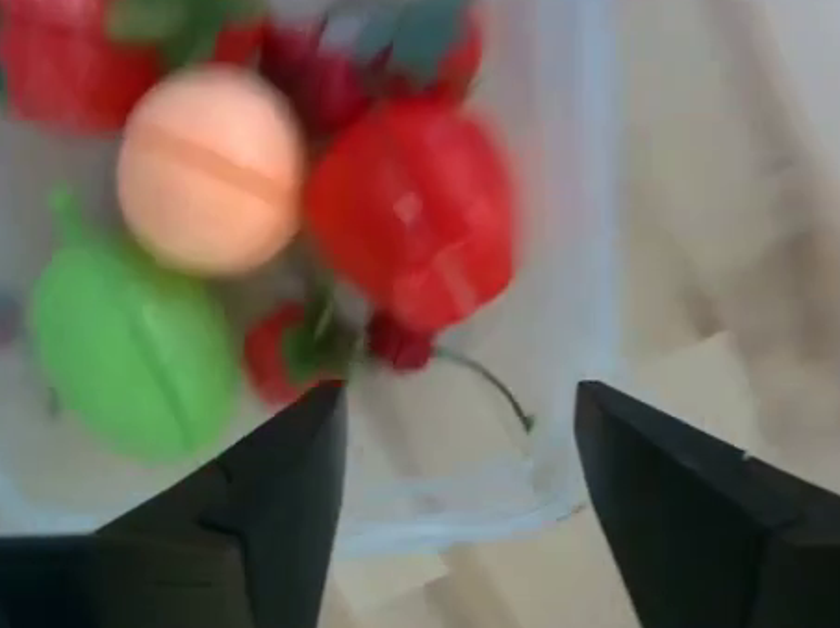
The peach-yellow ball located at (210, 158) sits 0.086 metres from the gripper's fingertips.
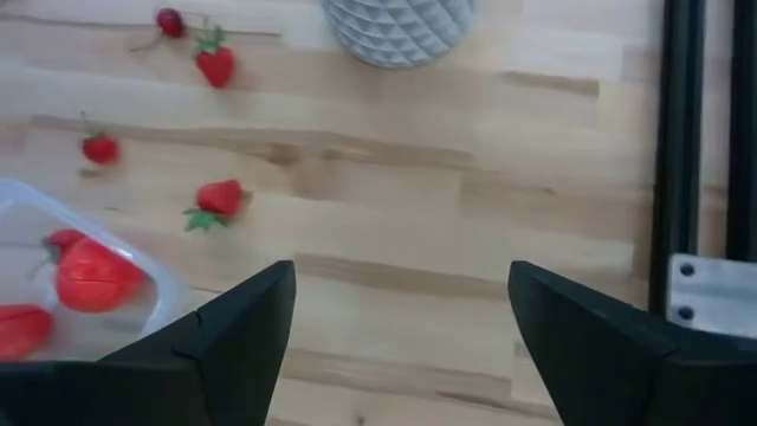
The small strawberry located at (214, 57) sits 0.294 metres from the gripper's fingertips.
